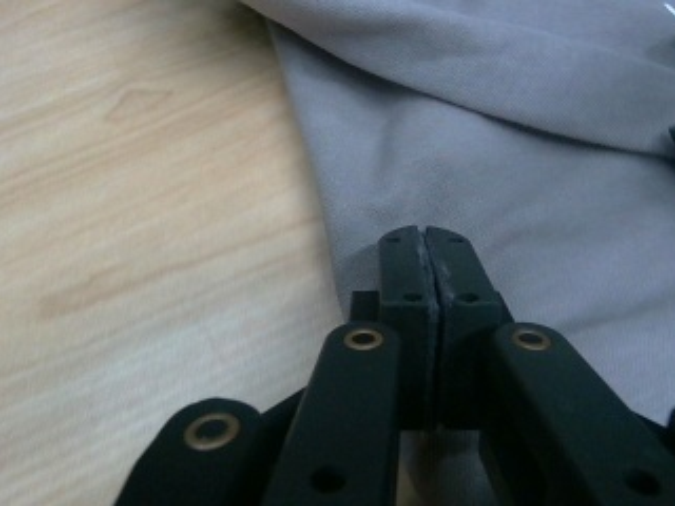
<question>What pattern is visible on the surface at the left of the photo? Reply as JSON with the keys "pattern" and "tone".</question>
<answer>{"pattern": "wood grain", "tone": "light"}</answer>
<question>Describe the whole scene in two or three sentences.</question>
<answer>A grey cloth, partly folded over itself, covers the right side of a pale wood-grain surface. In the foreground, a black gripper with brass-coloured rings at its joints reaches in from the bottom, its two fingertips pressed together. The left side of the surface is bare.</answer>
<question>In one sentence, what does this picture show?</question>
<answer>A black robotic gripper with its fingers closed is positioned over a grey piece of fabric lying on a light wood-look surface.</answer>
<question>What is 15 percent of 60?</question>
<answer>It is 9.</answer>
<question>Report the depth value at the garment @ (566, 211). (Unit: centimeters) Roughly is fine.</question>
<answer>~11 cm</answer>
